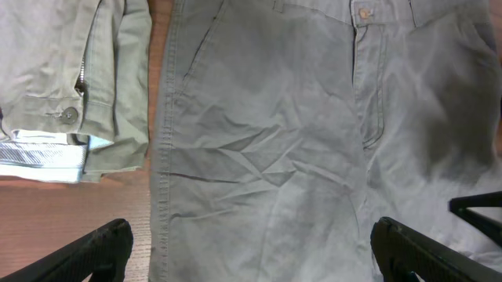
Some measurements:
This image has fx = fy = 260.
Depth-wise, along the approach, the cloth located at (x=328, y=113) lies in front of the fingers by 26.0 centimetres.
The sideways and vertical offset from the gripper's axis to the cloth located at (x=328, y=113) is 10.3 centimetres right and 4.8 centimetres down.
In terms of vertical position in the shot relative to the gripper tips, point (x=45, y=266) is further down.
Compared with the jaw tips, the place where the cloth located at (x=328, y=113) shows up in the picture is higher.
